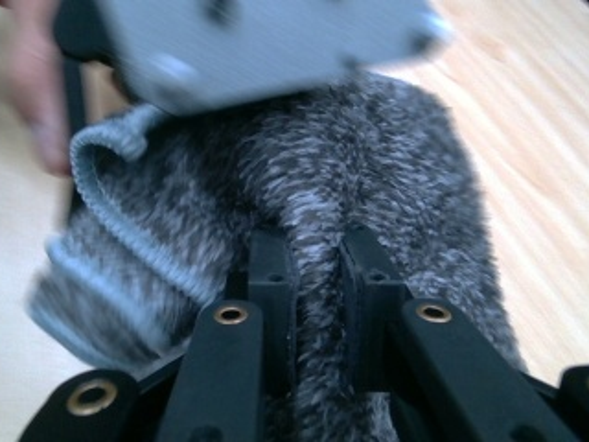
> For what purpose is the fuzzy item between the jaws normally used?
It appears to be a cloth, which is normally used for wiping or drying surfaces.
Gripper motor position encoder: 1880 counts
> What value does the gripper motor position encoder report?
The gripper motor position encoder reports 1880 counts.
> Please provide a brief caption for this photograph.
Gripper jaws at a fuzzy grey cloth
> Which has the larger depth value, the spot at column 350, row 293 or the spot at column 562, row 229?
spot at column 562, row 229
> Determine whether the point at column 398, row 166 is located at a distance greater than 150 millimeters from the camera. (yes/no)
no
> Is it the case that the spot at column 61, row 192 lies farther from the camera than the point at column 113, row 221? (yes/no)
yes
> At what distance from the camera does the spot at column 313, row 140 appear, in mm? Roughly is fine. Leave out the unit.
99
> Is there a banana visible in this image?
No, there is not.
